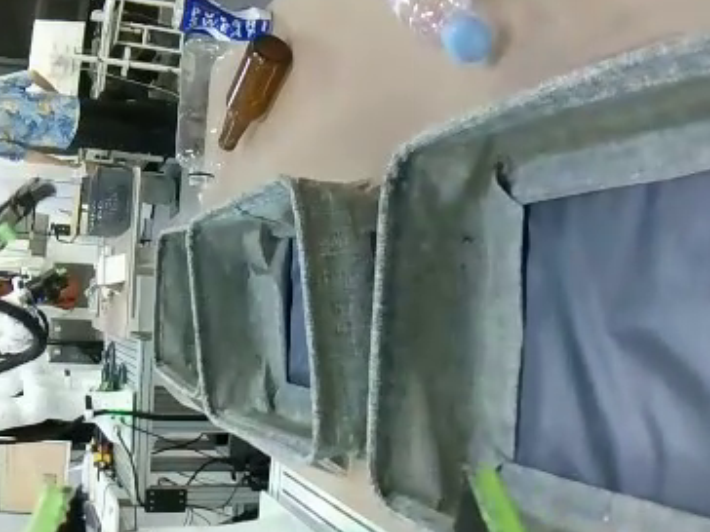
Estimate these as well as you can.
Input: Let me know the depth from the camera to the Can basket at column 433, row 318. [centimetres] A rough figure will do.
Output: 44
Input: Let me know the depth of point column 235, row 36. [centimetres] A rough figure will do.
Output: 91
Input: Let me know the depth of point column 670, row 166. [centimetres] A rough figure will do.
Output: 33
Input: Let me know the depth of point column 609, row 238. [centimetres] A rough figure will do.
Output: 37
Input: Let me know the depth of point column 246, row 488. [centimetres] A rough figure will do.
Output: 248
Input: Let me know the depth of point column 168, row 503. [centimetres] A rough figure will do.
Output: 233
